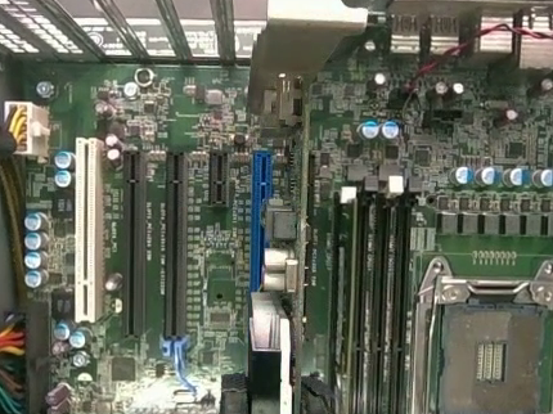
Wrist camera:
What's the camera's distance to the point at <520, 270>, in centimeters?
25.5

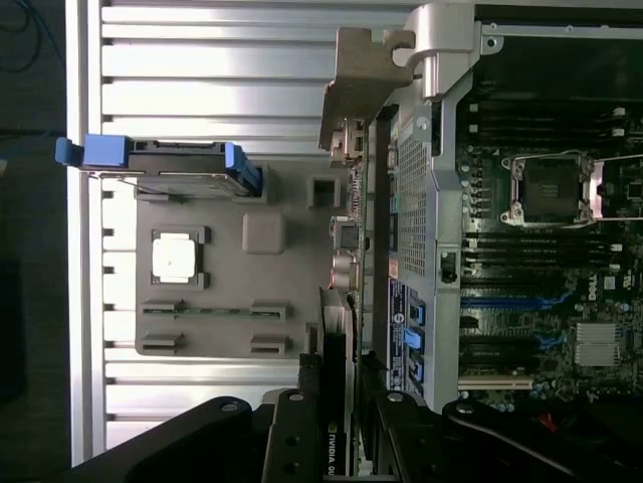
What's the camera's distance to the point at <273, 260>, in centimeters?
41.6

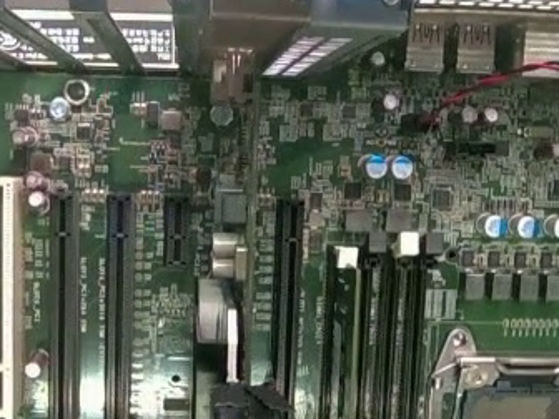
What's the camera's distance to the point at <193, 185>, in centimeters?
23.8

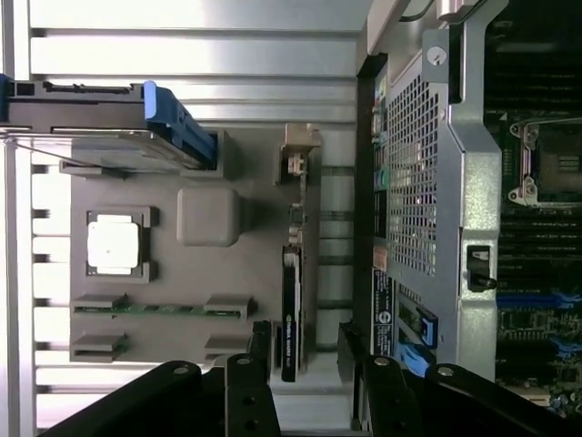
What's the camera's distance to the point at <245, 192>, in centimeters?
31.4

